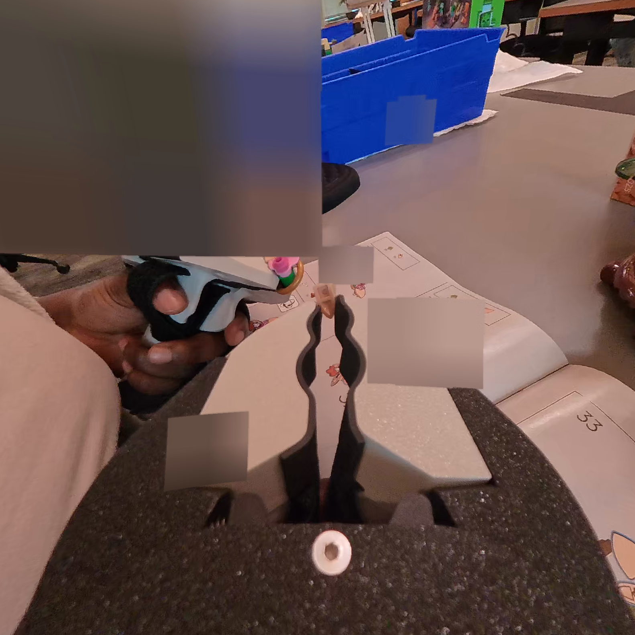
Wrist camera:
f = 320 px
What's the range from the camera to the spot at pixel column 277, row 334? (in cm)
~10.4 cm
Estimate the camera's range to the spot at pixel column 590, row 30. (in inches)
~61.3 in
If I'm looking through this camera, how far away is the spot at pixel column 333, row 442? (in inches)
~6.8 in
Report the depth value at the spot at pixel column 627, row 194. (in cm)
~26.5 cm
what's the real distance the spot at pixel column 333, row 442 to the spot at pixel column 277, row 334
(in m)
~0.094 m
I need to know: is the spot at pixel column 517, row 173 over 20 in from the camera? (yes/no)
no
